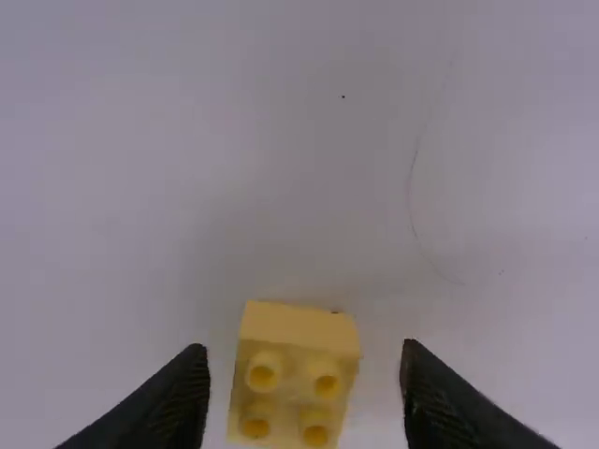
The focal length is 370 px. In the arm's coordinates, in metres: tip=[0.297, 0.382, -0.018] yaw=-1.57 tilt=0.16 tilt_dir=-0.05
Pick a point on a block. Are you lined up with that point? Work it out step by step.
Block: at (298, 353)
Going straight down, the gripper lands at: (303, 363)
Offset right in the picture ≈ -0.001 m
Offset up in the picture ≈ 0.008 m
Picture right, in the arm's axes = (cos(yaw), sin(yaw)) = (cos(-1.57), sin(-1.57)) = (0.001, -1.000)
Picture up, in the arm's axes = (-sin(yaw), cos(yaw)) = (1.000, 0.001)
Move = offset right × picture right + offset up × picture up = -0.001 × (0.001, -1.000) + 0.008 × (1.000, 0.001) = (0.008, 0.001) m
Target = tip + move = (0.297, 0.382) + (0.008, 0.001) = (0.305, 0.383) m
Length of the move = √(0.008² + 0.001²) = 0.008 m
Lined up (within 0.02 m)? 0.008 < 0.02, so yes
